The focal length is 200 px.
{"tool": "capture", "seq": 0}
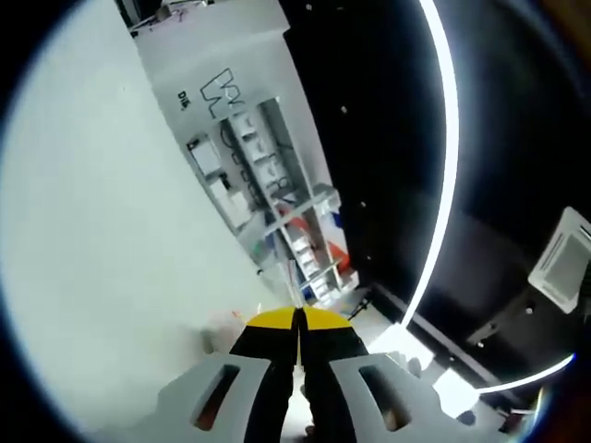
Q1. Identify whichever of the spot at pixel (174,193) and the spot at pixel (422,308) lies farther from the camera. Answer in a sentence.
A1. The spot at pixel (422,308) is further away.

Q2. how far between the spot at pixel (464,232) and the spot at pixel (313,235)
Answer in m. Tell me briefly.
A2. Best guess: 2.54 m.

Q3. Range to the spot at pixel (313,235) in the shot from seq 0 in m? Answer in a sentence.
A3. I'd estimate 3.58 m.

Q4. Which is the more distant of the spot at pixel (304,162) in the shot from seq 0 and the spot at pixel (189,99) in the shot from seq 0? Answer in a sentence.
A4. The spot at pixel (304,162) in the shot from seq 0 is deeper.

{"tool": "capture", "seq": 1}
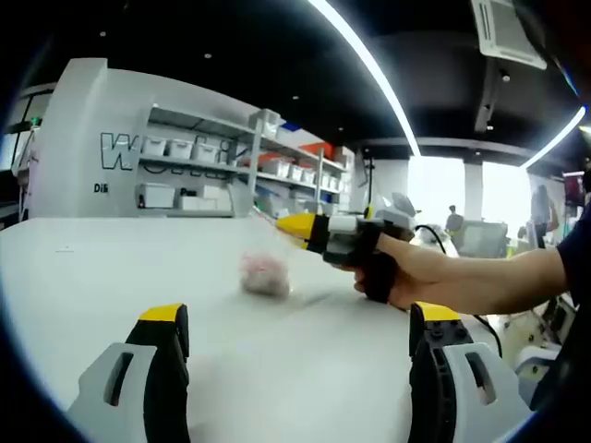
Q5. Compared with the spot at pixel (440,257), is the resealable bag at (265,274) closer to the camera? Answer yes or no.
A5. No.

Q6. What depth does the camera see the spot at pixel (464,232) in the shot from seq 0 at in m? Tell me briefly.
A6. About 1.88 m.

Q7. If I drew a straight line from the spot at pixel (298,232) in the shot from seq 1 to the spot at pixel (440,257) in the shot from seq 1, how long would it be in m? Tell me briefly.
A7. 0.17 m

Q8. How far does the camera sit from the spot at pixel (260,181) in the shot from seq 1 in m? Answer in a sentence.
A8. Its depth is about 3.18 m.

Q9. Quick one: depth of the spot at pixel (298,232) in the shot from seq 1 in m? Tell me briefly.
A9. 0.23 m.

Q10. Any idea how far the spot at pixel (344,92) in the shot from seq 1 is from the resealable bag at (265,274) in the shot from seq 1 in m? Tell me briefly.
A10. About 3.23 m apart.

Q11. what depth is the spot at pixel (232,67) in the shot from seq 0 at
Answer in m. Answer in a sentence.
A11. It's about 1.83 m away.

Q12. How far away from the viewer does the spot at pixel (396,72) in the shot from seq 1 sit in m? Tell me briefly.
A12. About 1.92 m.

